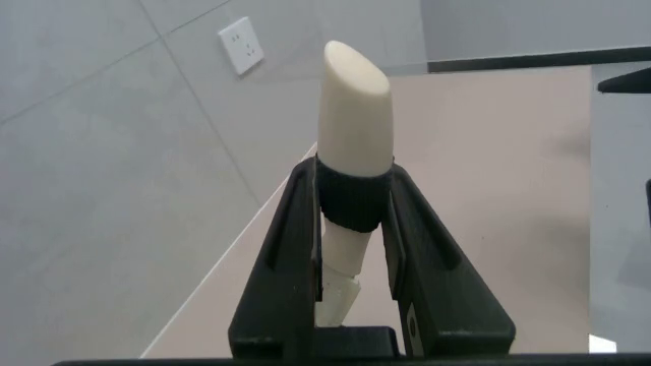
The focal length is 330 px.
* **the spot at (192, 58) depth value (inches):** 23.1
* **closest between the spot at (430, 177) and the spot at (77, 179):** spot at (77, 179)
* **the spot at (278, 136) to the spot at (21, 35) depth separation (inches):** 16.8
